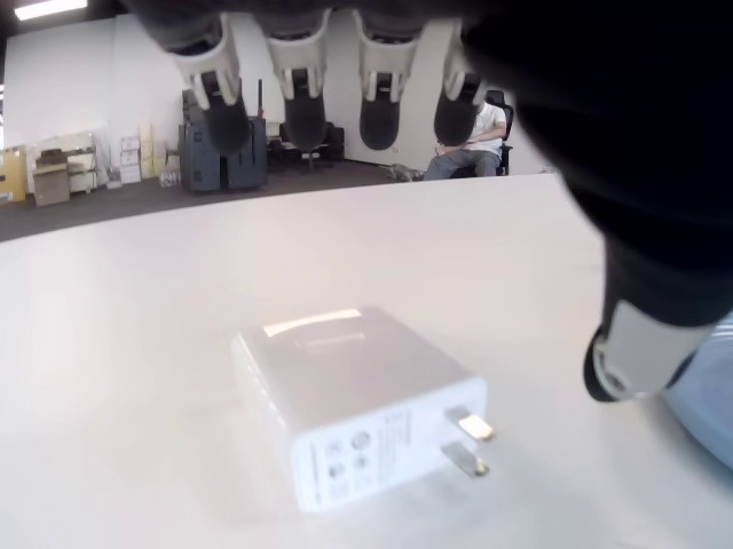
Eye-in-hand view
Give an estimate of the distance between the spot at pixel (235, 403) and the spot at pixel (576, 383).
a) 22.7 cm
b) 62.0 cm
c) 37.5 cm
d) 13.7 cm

d) 13.7 cm

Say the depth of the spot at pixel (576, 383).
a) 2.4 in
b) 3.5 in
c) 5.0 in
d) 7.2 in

d) 7.2 in

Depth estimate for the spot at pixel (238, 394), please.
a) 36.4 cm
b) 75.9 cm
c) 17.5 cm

c) 17.5 cm

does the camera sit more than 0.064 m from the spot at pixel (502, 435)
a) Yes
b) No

a) Yes

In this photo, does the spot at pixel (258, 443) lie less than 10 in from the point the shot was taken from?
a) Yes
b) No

a) Yes

